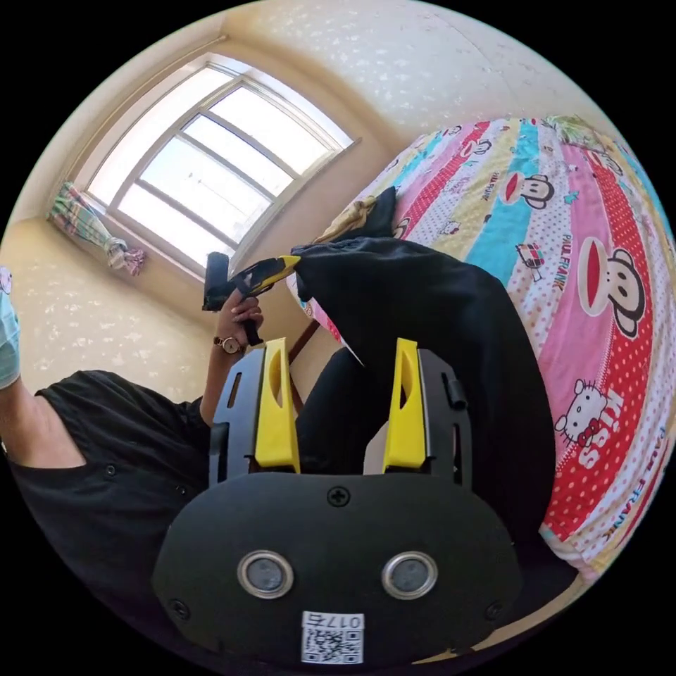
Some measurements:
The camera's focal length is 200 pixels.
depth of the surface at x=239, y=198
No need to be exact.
Its depth is about 138 cm.

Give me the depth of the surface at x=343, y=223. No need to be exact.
Roughly 67 cm from the viewpoint.

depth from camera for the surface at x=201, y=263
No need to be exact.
Its depth is about 147 cm.

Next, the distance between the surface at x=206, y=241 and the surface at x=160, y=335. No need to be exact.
I'd say 97 cm.

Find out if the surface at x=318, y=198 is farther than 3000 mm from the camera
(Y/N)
N.

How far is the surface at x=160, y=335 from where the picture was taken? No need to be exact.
The surface at x=160, y=335 sits about 101 cm away.

